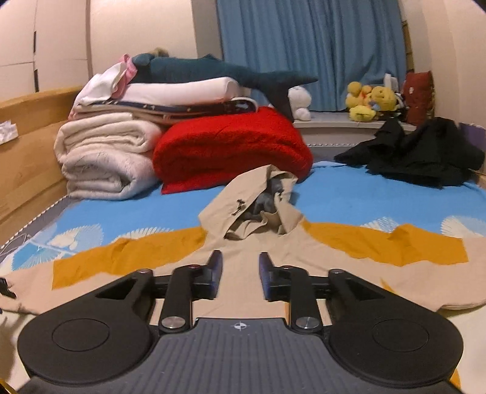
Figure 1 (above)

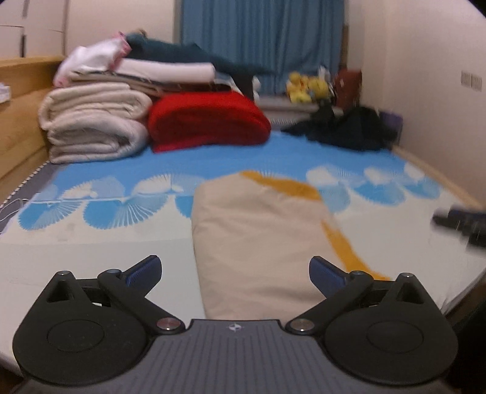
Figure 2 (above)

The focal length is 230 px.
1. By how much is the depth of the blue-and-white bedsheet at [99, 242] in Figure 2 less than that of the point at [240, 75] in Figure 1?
36.3 centimeters
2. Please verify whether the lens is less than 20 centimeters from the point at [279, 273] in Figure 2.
no
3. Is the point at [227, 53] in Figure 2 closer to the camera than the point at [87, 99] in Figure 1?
no
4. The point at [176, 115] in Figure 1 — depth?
84.0 centimeters
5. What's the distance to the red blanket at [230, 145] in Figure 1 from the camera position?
74.7 centimeters
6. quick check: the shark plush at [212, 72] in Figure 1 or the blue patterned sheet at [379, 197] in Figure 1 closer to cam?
the blue patterned sheet
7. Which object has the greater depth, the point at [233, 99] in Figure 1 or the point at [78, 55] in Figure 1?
the point at [78, 55] in Figure 1
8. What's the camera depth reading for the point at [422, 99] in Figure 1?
95.8 centimeters
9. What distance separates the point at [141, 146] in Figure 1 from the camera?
84.1 centimeters
